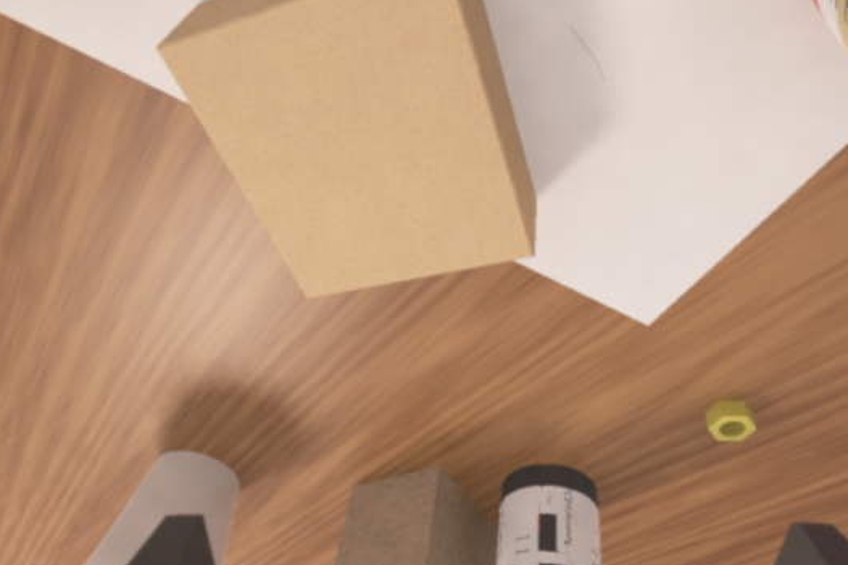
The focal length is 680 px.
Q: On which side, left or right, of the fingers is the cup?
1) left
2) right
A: 1
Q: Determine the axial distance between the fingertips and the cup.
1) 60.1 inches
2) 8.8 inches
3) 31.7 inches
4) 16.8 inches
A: 2
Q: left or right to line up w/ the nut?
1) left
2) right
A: 2
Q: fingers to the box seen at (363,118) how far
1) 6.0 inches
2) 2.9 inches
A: 1
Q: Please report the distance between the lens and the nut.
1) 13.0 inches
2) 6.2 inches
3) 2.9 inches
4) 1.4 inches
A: 1
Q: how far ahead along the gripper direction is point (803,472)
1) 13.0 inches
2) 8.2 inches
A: 2
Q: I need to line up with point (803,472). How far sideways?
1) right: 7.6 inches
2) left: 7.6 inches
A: 1
